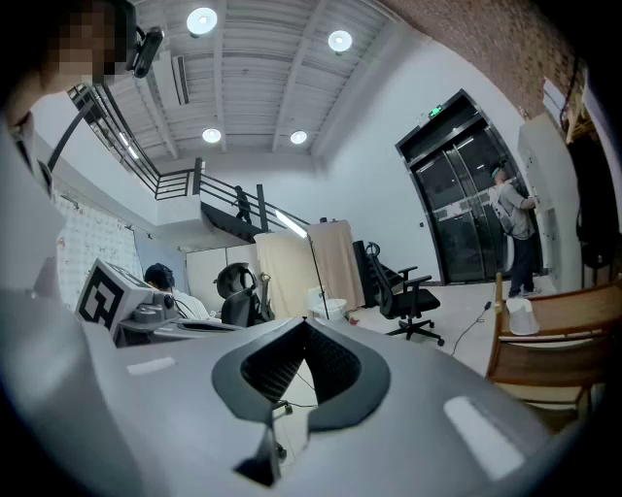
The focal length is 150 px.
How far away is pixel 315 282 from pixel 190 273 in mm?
2775

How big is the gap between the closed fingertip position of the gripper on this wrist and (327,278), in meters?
2.650

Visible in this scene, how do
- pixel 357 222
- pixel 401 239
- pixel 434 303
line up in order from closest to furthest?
pixel 434 303 < pixel 401 239 < pixel 357 222

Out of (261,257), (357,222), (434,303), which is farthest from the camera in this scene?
(357,222)

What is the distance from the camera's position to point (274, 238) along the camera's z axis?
8.847ft

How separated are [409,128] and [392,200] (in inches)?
67.51

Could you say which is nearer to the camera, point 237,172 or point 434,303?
point 434,303

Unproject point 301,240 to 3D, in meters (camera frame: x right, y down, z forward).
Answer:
(-0.106, -0.092, 2.743)

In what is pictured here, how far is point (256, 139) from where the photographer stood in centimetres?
466.3

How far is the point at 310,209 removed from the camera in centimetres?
499.7

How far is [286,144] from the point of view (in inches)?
202.80

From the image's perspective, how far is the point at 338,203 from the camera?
16.694 feet

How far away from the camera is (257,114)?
3676mm

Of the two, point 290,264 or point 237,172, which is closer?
point 290,264

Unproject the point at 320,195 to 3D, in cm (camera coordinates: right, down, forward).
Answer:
(47.1, -182.0, 522.5)

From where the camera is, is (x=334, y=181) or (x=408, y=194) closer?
(x=408, y=194)

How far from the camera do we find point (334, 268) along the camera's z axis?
2738mm

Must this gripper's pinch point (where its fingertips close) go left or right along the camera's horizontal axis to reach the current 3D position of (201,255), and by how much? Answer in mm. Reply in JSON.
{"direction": "left", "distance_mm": 2344}

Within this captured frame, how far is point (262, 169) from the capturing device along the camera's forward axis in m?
4.843

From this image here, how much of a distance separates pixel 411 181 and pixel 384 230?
1.396 metres

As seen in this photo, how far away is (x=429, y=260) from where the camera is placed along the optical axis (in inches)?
103.20

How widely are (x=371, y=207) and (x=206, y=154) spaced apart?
19.900 ft

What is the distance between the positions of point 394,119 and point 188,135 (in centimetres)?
635.3

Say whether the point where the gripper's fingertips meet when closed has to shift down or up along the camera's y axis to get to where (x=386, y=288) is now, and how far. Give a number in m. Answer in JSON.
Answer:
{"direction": "down", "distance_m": 0.378}

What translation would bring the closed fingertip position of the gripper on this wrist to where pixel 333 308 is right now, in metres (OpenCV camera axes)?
(0.387, 0.855, 1.894)

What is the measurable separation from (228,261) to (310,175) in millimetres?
4258

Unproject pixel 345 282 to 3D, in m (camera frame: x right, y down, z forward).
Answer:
(0.730, 0.727, 2.723)
